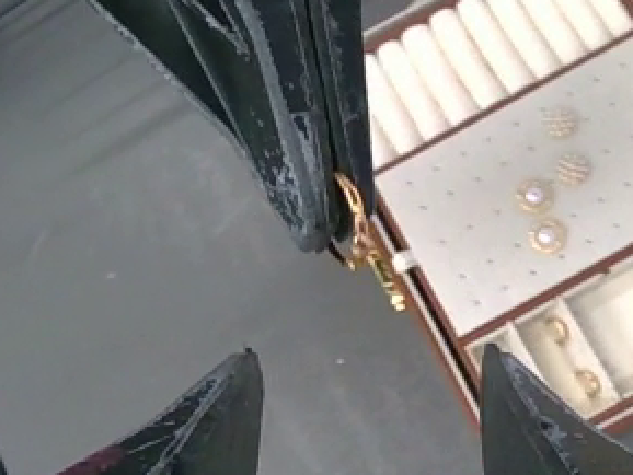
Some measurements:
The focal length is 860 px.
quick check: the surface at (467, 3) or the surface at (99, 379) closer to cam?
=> The surface at (467, 3) is nearer.
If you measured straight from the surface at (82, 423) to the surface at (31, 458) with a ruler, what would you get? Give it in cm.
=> I'd say 3.4cm.
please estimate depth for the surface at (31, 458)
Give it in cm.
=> The camera is 48.5cm from the surface at (31, 458).
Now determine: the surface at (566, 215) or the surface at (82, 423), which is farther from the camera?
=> Looks like the surface at (82, 423).
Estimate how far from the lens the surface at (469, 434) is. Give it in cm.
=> That's 43.5cm.
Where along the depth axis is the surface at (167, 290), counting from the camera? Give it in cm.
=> Its depth is about 49.1cm.
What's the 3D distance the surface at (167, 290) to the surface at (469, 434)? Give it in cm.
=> roughly 18.6cm
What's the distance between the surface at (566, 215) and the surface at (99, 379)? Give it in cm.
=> I'd say 27.0cm.
